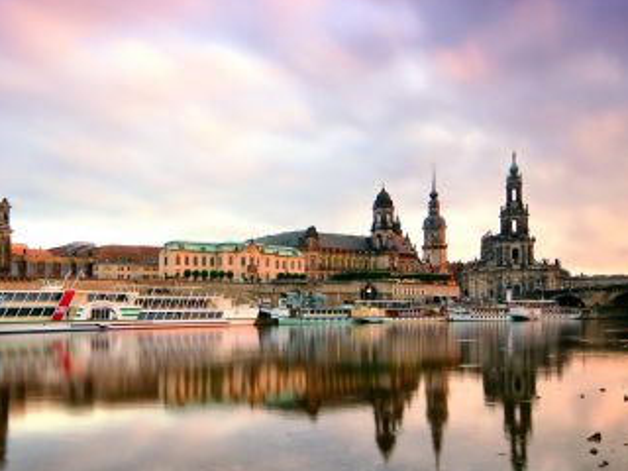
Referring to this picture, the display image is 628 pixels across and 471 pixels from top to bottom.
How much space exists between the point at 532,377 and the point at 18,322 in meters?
51.3

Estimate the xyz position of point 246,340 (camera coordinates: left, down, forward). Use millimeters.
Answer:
(6479, 9936, 71717)

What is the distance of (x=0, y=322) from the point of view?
71.9m

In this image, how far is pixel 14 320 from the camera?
7296cm

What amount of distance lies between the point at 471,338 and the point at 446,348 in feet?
52.7

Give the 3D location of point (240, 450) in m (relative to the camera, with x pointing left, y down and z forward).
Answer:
(2.26, 6.51, 23.05)

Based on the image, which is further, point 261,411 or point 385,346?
point 385,346

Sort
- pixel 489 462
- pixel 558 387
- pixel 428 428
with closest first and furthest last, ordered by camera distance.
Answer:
pixel 489 462
pixel 428 428
pixel 558 387

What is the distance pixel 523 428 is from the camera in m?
27.4

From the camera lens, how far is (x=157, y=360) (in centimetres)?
4872

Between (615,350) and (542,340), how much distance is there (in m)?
14.2

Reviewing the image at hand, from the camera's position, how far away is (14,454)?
2135 centimetres

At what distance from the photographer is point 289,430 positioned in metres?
26.1

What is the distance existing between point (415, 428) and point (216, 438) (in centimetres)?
688

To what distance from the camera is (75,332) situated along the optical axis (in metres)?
76.5

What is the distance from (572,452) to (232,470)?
404 inches

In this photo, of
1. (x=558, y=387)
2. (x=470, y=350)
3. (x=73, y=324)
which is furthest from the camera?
(x=73, y=324)

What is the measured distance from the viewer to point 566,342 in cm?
7184

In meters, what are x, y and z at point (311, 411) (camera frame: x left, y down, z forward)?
(0.18, 6.86, 30.08)

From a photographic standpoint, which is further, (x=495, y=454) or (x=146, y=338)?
(x=146, y=338)

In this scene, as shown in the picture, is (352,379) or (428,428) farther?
(352,379)

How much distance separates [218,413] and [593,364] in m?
29.6

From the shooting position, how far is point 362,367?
152 feet
